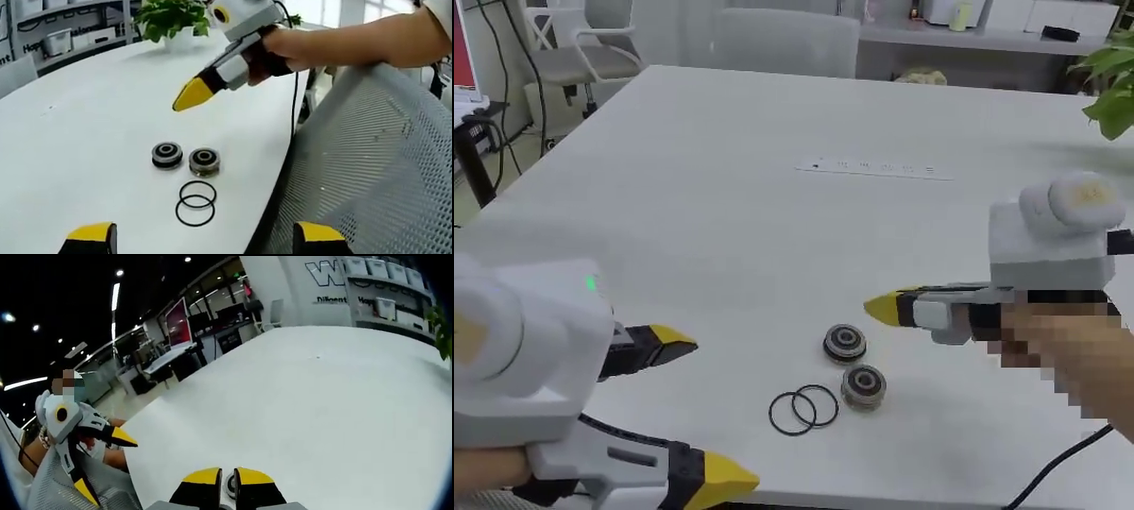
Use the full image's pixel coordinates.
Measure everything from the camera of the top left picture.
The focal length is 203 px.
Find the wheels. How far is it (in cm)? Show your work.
Location: (168, 154)
Opposite edges: (152, 155), (182, 155)
Size in the image = 182 - 152 = 30 px
Physical size ≈ 4.1 cm
Depth = focal length × physical size / size in the image = 203 × 4.1 / 30 = 27.7 cm
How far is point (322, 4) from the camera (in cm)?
411.4
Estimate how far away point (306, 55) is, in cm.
23.0
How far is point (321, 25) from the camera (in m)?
4.46
